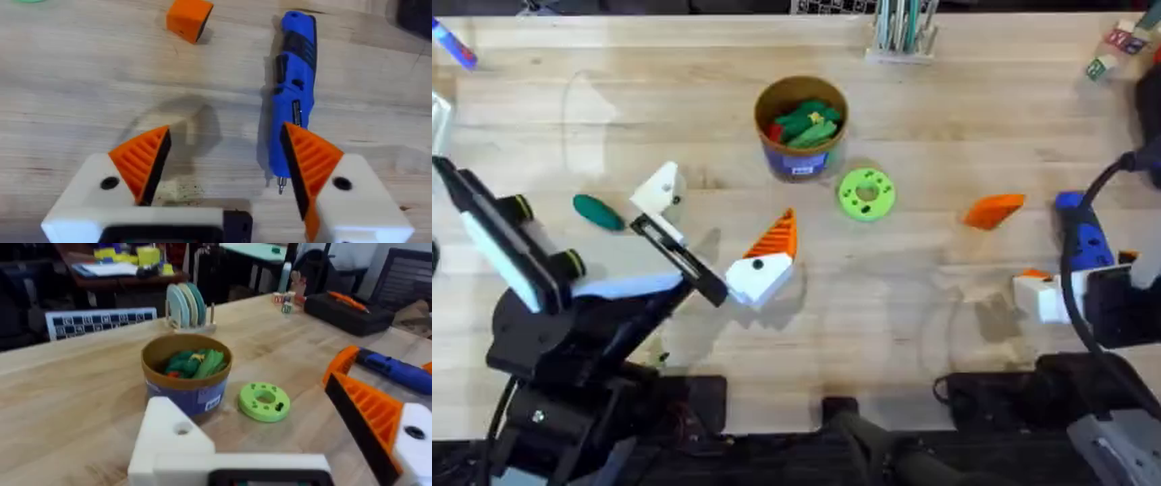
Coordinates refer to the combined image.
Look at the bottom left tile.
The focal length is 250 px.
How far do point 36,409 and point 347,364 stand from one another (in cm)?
54.8

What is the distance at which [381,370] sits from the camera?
548mm

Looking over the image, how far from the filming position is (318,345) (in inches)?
26.15

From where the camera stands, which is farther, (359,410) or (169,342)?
(169,342)

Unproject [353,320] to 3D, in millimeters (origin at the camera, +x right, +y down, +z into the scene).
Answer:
(413, -139, 730)

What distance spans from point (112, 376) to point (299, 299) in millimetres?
768

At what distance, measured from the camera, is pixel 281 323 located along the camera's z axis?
0.764 metres

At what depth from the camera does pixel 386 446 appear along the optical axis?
4.29 inches

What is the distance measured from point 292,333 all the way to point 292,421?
14.45 inches

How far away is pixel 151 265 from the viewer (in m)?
1.488

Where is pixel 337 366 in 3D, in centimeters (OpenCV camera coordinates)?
(24.0, 0.0, 47.8)

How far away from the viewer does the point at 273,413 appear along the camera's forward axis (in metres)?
0.389

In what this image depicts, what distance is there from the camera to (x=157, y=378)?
31.3cm

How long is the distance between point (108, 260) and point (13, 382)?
1.395 meters

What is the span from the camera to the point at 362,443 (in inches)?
5.04

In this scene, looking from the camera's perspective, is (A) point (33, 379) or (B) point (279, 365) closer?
(A) point (33, 379)

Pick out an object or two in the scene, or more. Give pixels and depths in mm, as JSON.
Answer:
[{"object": "bucket", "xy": [187, 393], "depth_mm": 312}, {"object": "green disc", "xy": [264, 401], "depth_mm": 435}]

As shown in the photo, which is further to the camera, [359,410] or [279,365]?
[279,365]
